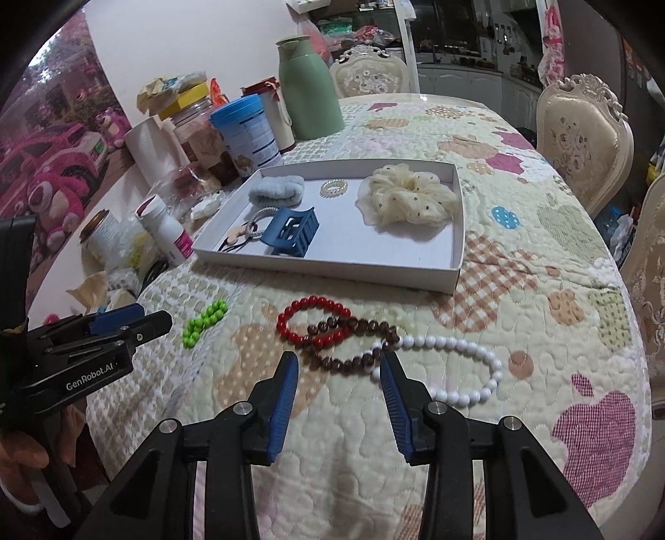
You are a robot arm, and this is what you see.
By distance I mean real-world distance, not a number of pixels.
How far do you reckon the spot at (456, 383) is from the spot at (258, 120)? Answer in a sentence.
The direct distance between the spot at (456, 383) and the spot at (258, 120) works out to 50.2 cm.
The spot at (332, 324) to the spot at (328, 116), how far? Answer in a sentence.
The estimated distance from the spot at (328, 116) to the spot at (332, 324) is 53.4 cm.
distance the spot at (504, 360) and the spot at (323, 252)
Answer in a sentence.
The distance from the spot at (504, 360) to the spot at (323, 252) is 22.0 cm.
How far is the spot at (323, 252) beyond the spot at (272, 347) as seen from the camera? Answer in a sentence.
The camera's distance to the spot at (323, 252) is greater than its distance to the spot at (272, 347) by 5.6 cm.
